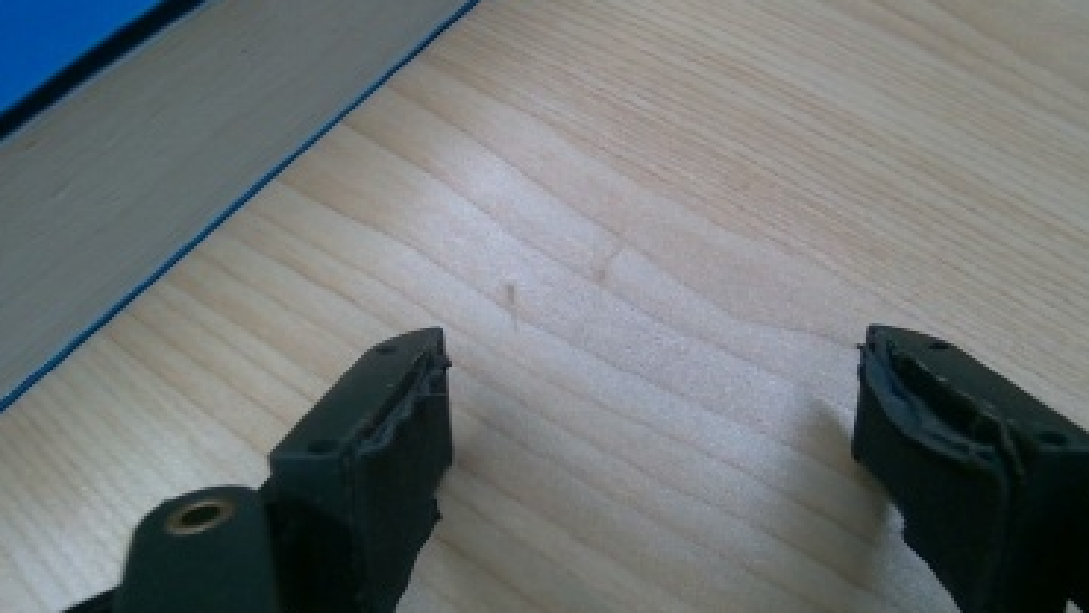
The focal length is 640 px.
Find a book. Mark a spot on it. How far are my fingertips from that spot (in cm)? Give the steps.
Where the fingertips would meet: at (650, 371), depth ≈ 11.2 cm
Book: at (115, 174), depth ≈ 10.4 cm
Forward = object depth − fingertip depth = 10.4 − 11.2 = -0.8 cm
Right of the fingertips ≈ -8.9 cm
Down from the fingertips ≈ -3.3 cm
Distance = √(forward² + right² + down²) = √((-0.8)² + (-8.9)² + (-3.3)²) = 9.5 cm
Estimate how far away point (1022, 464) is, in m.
0.062
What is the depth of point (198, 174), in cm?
11.7
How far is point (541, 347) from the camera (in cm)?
11.4
